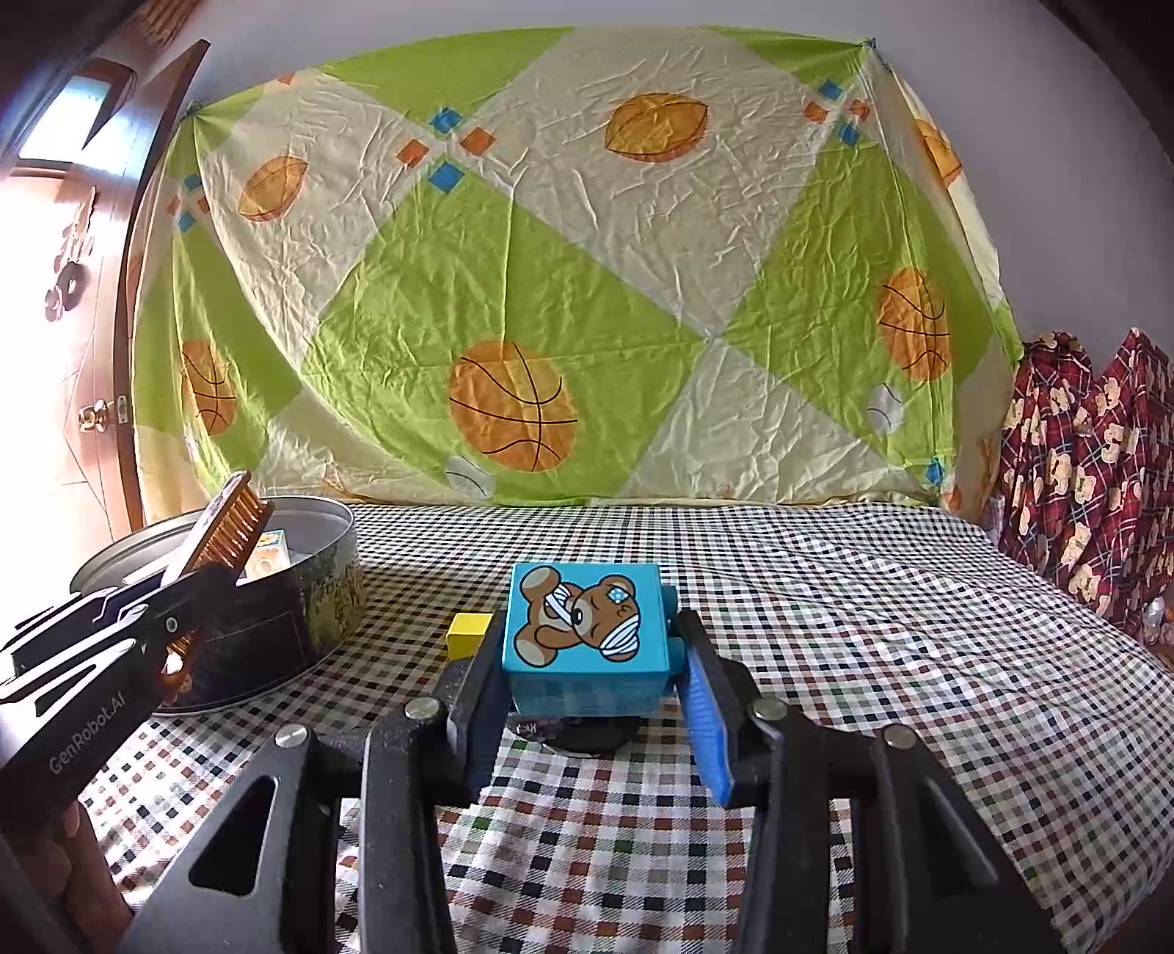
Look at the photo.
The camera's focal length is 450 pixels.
Moving the comb horizontally to reach the yellow face block located at (467, 627): right or left?
Answer:
Right
The yellow face block located at (467, 627) is fixed. To meet it, should the blue bear block located at (585, 647) go farther from the camera or closer to the camera? Reply with one of those two words.
Answer:
Farther
Is the width of the blue bear block located at (585, 647) smaller than 0.08 m?
Answer:
Yes
